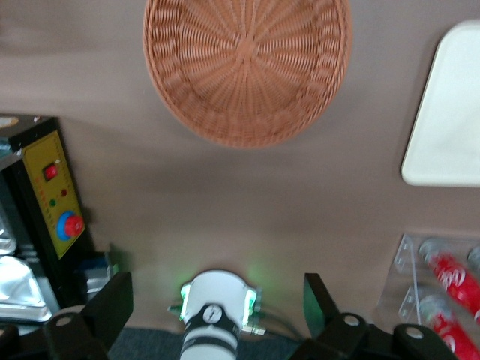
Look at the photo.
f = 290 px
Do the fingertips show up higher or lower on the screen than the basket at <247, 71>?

lower

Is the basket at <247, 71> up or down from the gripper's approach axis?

up

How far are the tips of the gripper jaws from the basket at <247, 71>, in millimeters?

380 millimeters

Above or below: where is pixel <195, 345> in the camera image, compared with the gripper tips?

below

